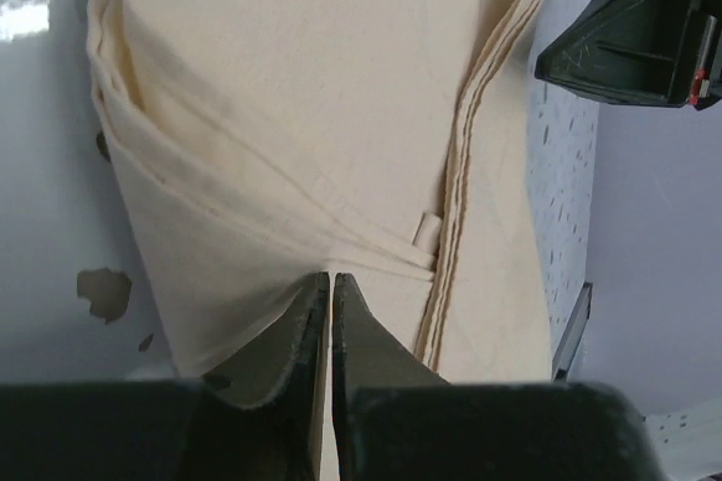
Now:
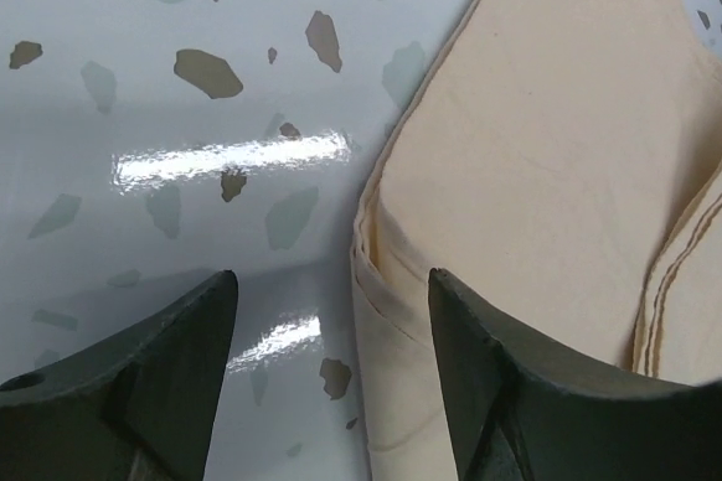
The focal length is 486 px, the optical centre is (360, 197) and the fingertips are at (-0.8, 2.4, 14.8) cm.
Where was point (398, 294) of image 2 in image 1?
[187, 149]
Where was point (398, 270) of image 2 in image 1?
[179, 113]
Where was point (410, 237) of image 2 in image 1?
[188, 61]
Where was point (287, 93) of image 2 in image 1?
out of view
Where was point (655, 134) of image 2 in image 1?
out of view
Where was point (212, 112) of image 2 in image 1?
out of view
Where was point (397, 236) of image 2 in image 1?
[167, 59]
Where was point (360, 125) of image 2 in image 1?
out of view
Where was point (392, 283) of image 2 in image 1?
[173, 132]
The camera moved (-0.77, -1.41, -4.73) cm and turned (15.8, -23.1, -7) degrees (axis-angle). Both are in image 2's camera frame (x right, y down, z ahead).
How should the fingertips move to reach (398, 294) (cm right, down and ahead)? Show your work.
In image 1: (187, 149)
Lens distortion: small
Corrected for the turn = (187, 149) rotated by (-15.8, 23.1, 7) degrees = (389, 276)
Disparity in y = 276 - 294 = -18 px
Pixels from centre = 276 - 197 = 79 px
Depth = (focal length * move down - pixels from centre * move ahead) / disparity = (486 * (-1.41) - 79 * (-4.73)) / (-18) = (-685.26 - (-373.67)) / (-18) = -311.59 / (-18) = 17.3 cm
Right of the camera = (x - centre x) * depth / focal length = (398 - 360) * 17.3 / 486 = 1.4 cm
Down from the camera = (y - centre y) * depth / focal length = (294 - 197) * 17.3 / 486 = 3.5 cm
Offset = (right, down, depth) - fingertips = (1.4, 3.5, 17.3) - (-0.8, 2.4, 14.8) = (2.2, 1.1, 2.5) cm
Between the fingers? no
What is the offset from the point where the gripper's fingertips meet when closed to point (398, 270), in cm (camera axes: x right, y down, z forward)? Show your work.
In image 1: (179, 113)
Lens distortion: small
Corrected for the turn = (179, 113) rotated by (-15.8, 23.1, 7) degrees = (387, 242)
Disparity in y = 242 - 270 = -28 px
Pixels from centre = 242 - 197 = 45 px
Depth = (focal length * move down - pixels from centre * move ahead) / disparity = (486 * (-1.41) - 45 * (-4.73)) / (-28) = (-685.26 - (-212.85)) / (-28) = -472.41 / (-28) = 16.9 cm
Right of the camera = (x - centre x) * depth / focal length = (398 - 360) * 16.9 / 486 = 1.3 cm
Down from the camera = (y - centre y) * depth / focal length = (270 - 197) * 16.9 / 486 = 2.5 cm
Offset = (right, down, depth) - fingertips = (1.3, 2.5, 16.9) - (-0.8, 2.4, 14.8) = (2.1, 0.1, 2.1) cm
Between the fingers? maybe
